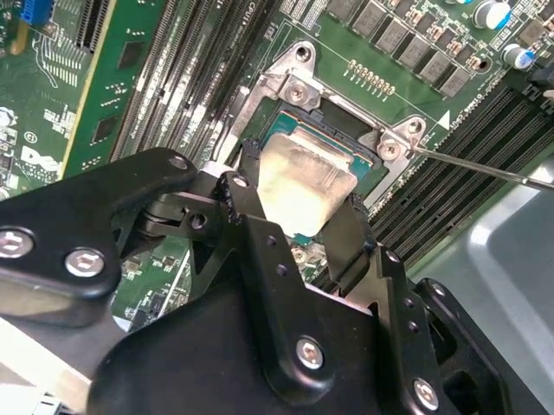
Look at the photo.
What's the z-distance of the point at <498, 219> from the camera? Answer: Close to 16.7 centimeters.
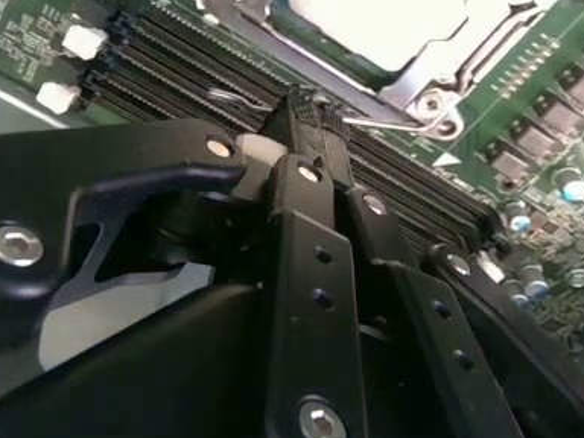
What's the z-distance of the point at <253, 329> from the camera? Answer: Close to 8.1 centimeters.
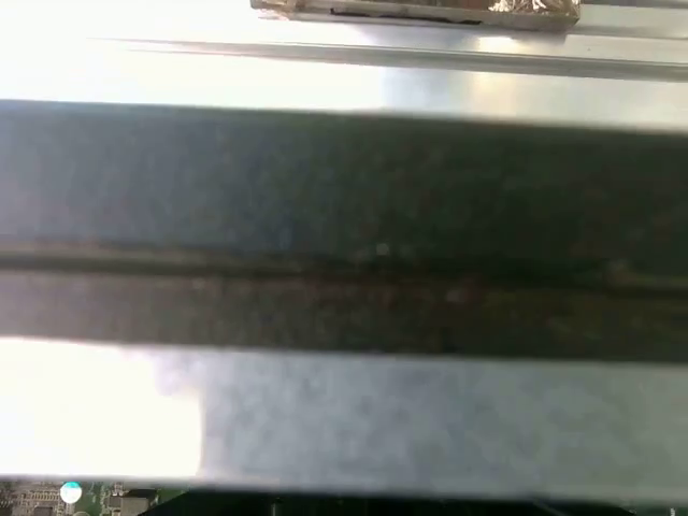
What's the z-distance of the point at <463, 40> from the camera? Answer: Close to 21.0 centimeters.
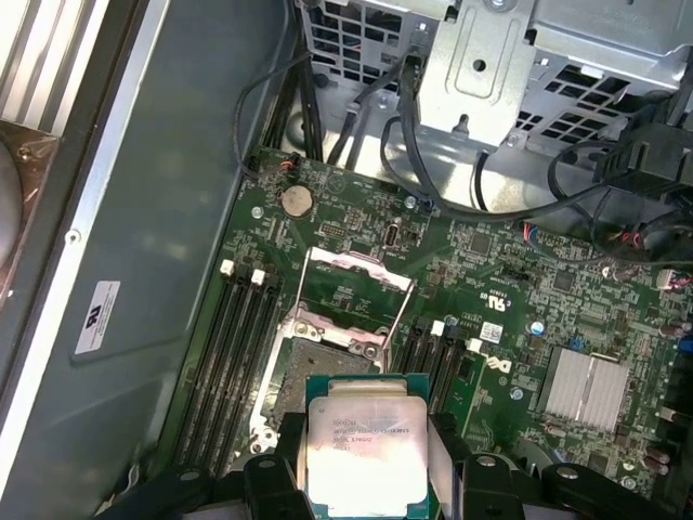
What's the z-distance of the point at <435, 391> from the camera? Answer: Close to 27.1 centimeters.
